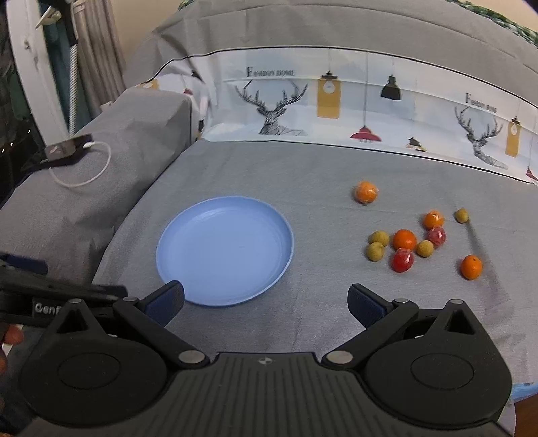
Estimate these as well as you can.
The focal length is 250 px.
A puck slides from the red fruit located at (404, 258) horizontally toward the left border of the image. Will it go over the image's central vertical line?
yes
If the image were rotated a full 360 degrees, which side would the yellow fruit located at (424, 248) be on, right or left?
right
